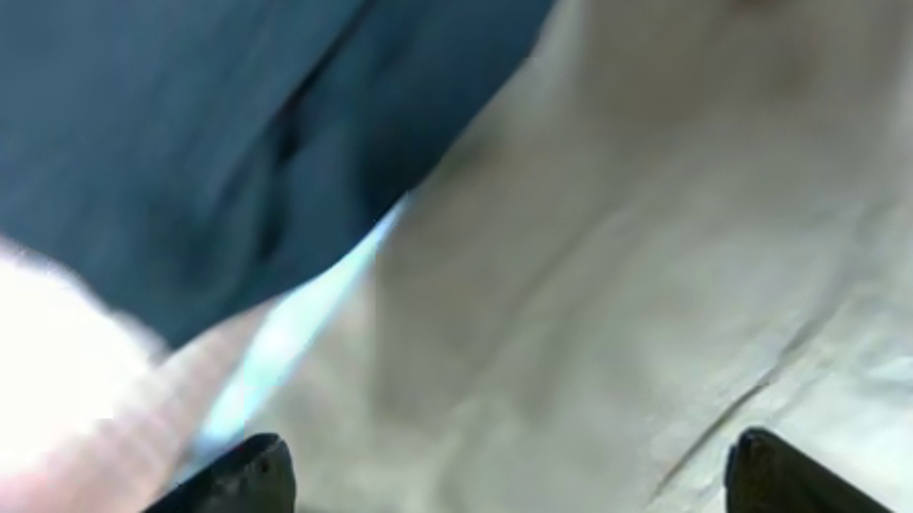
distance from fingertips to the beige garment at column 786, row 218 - 0.14 m
